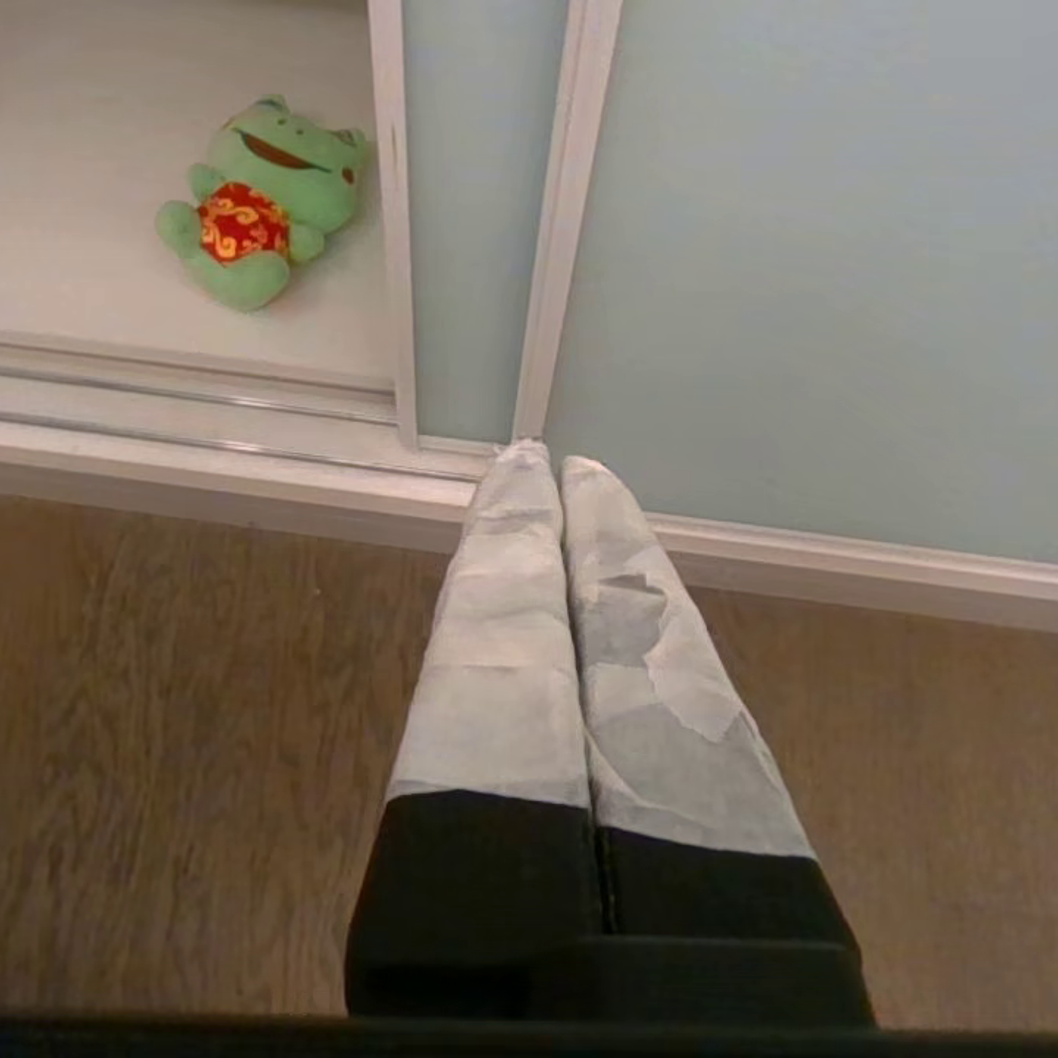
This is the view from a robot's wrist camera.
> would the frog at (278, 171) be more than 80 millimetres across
Yes.
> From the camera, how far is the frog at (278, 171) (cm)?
Around 73.0 centimetres.
